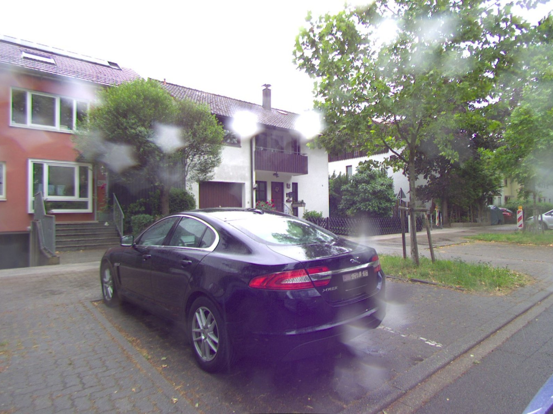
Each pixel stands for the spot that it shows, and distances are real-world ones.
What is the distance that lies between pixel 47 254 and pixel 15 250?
639cm

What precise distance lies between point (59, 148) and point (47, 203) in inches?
93.6

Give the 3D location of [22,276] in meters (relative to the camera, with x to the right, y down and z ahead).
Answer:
(-5.25, 1.39, 7.35)

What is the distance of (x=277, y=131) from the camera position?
2017cm

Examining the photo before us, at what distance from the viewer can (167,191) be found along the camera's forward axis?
12.5 meters

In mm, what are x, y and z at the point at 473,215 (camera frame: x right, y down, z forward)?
(15220, 590, 25942)

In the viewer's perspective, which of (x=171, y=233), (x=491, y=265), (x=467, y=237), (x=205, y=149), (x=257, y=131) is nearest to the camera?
(x=171, y=233)

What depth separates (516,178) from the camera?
1508 cm

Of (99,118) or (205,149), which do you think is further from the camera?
(205,149)

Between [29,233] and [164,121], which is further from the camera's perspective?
[29,233]

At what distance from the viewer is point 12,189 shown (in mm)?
13621

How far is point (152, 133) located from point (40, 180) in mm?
6792

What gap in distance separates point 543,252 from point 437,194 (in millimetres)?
13561

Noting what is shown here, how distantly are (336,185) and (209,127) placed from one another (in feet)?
66.6

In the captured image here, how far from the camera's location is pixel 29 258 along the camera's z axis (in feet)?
46.3

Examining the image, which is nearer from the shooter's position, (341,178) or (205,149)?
(205,149)

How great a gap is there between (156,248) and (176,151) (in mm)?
6815

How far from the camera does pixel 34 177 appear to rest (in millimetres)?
13964

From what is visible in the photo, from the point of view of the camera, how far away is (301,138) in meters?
21.3

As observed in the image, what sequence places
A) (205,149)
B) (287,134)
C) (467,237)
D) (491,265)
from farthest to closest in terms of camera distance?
(287,134)
(467,237)
(205,149)
(491,265)

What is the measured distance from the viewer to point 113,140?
1046 centimetres

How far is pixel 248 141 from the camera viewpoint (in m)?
17.4

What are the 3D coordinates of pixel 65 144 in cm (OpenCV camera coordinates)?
(-881, -252, 1469)
